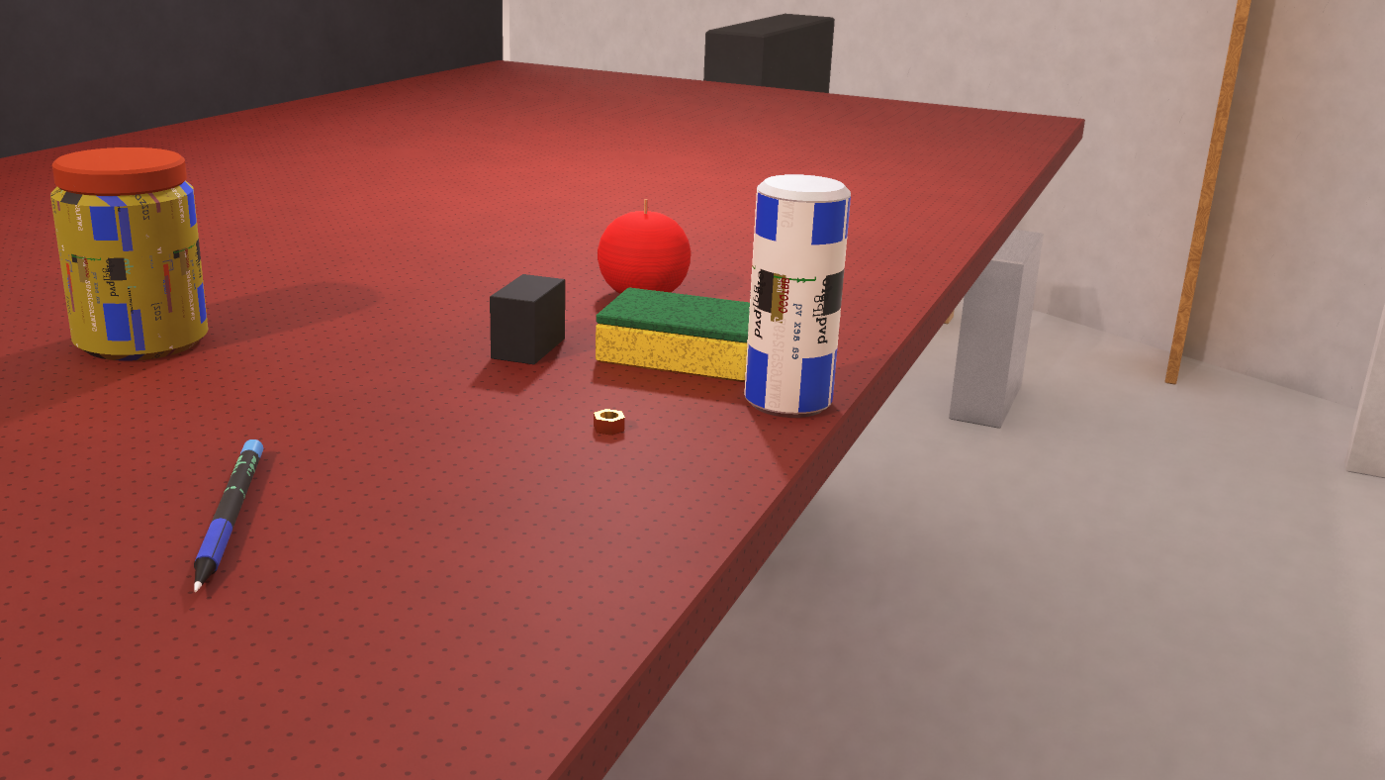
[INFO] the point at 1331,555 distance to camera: 2578 millimeters
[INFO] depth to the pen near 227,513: 585 millimeters
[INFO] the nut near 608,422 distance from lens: 707 millimeters
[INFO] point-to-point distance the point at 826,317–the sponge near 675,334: 114 millimeters
